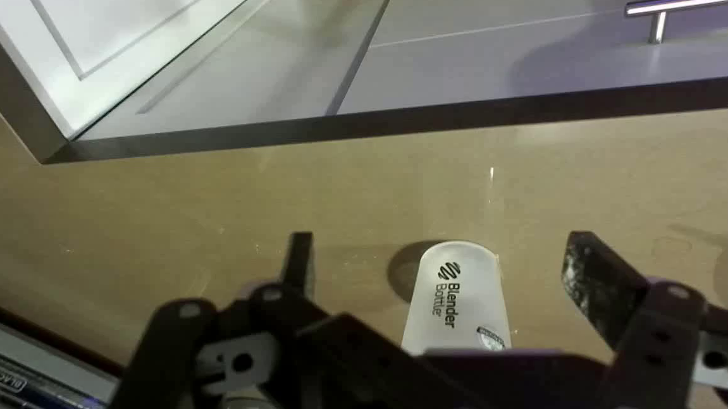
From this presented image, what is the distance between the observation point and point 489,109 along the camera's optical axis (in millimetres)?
339

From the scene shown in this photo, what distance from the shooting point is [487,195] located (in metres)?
0.36

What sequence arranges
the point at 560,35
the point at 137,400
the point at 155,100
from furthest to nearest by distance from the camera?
the point at 155,100 > the point at 560,35 > the point at 137,400

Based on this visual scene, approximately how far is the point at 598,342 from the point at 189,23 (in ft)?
2.20

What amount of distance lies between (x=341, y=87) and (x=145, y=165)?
19.3 cm

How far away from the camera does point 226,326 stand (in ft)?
0.36

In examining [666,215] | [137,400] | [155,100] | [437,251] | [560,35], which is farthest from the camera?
[155,100]

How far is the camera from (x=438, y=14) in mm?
558

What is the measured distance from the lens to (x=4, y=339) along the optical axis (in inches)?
23.64

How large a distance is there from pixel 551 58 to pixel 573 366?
36.2cm

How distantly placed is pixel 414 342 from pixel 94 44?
0.47m

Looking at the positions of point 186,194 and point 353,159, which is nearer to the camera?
point 353,159

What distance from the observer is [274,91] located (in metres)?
0.48

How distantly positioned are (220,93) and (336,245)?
0.22m

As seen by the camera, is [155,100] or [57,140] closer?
[57,140]

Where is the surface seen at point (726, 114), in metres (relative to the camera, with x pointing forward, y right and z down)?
(0.285, 0.219, -0.054)

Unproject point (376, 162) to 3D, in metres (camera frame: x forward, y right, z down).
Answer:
(0.358, 0.009, -0.032)

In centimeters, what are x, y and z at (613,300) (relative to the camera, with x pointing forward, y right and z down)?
(13.3, 7.0, 2.7)

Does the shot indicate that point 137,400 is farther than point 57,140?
No

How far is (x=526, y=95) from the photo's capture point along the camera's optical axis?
13.85 inches

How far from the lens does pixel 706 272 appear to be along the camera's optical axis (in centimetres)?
36.5

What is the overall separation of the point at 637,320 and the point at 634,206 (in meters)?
0.28

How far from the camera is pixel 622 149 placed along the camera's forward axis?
12.30 inches
